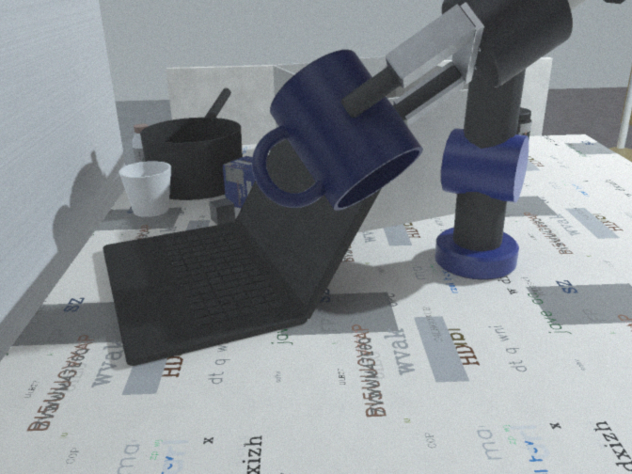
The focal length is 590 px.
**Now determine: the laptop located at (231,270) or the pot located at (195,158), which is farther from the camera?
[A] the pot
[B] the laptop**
A

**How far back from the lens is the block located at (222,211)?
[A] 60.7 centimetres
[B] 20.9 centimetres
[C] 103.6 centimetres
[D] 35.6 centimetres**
C

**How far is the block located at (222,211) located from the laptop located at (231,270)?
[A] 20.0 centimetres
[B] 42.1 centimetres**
A

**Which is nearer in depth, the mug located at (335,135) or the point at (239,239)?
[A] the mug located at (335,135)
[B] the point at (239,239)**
A

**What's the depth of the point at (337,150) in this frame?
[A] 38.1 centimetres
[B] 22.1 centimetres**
A

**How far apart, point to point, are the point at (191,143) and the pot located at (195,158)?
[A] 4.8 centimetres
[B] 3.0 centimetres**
B

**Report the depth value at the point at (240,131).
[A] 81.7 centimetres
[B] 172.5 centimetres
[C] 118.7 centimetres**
C

